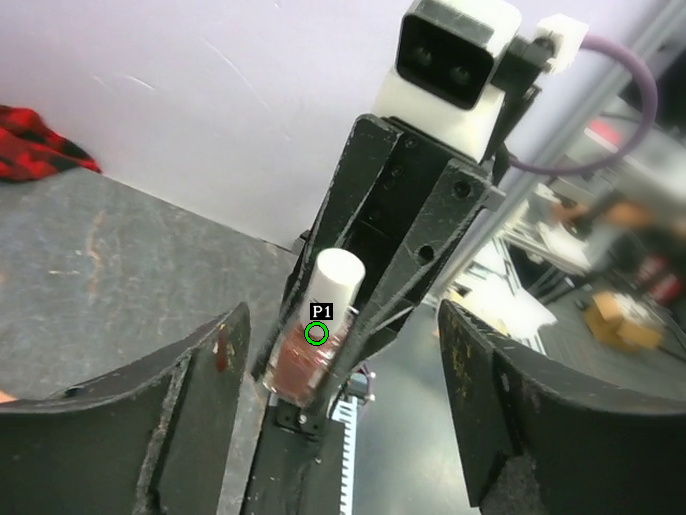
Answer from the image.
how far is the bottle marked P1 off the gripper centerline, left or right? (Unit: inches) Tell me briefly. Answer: 0.4 in to the left to line up with the bottle marked P1.
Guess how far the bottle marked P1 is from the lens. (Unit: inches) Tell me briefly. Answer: The camera is 5.8 in from the bottle marked P1.
